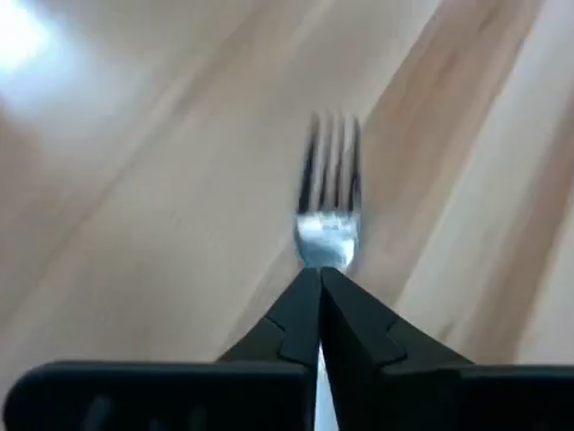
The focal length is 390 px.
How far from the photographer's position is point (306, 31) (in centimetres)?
17.2

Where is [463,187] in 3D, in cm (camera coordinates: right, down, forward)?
(6.8, -1.1, 14.9)

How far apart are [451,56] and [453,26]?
0.018 m

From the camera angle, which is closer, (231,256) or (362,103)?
(231,256)

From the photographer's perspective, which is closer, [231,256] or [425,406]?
[425,406]

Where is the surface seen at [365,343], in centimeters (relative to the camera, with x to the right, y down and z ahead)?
(1.3, 2.1, 6.4)

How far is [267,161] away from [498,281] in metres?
0.094

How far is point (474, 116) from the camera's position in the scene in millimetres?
162

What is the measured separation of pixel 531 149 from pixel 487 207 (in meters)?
0.036

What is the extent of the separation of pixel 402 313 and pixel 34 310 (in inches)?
4.76

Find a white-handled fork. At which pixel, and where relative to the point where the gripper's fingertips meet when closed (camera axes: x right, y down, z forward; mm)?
(328, 235), offset (4, -13, 28)

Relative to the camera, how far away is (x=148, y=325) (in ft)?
0.407

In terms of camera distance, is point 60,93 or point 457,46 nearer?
point 60,93

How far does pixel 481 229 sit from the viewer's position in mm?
144

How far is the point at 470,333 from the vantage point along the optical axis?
5.12 inches

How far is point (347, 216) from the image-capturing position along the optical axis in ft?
0.459

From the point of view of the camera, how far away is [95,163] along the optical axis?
143 mm

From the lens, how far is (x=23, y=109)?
5.85 inches
